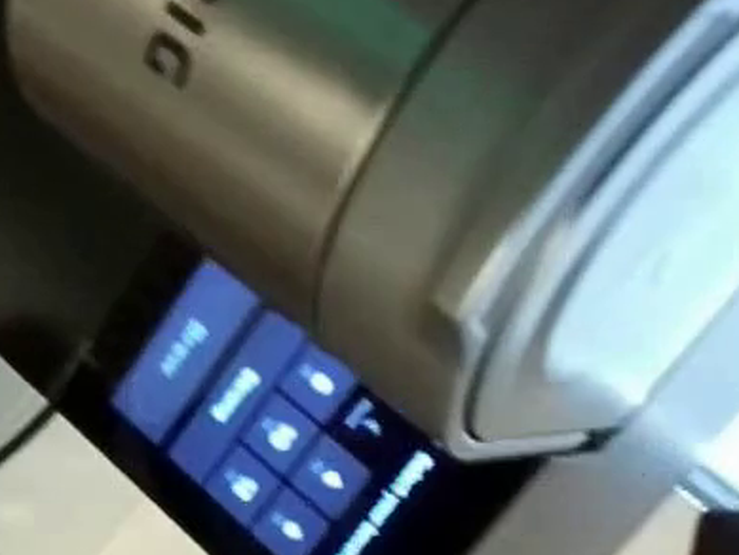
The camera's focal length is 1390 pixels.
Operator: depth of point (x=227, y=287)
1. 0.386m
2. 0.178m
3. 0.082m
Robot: 1.
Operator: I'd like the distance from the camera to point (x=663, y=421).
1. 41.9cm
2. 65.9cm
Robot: 1.
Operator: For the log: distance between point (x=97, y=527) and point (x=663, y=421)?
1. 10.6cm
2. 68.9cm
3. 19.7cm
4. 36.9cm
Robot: 2.
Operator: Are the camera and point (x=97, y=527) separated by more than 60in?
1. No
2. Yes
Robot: 1.
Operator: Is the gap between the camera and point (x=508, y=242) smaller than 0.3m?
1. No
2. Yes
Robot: 2.
